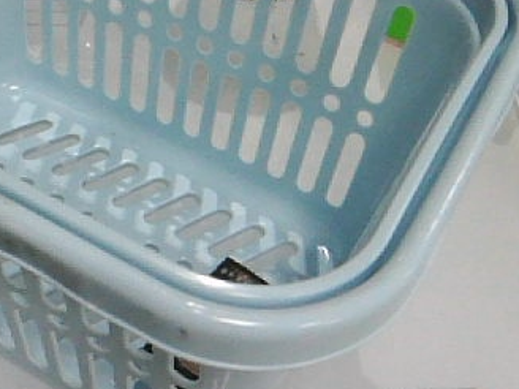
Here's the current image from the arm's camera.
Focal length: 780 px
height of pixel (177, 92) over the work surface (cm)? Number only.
5.6
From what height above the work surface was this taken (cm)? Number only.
36.7
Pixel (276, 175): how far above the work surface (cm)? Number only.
3.1
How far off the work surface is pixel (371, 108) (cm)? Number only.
10.3
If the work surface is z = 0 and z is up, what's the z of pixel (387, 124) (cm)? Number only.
10.2
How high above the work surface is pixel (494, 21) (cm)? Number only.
18.4
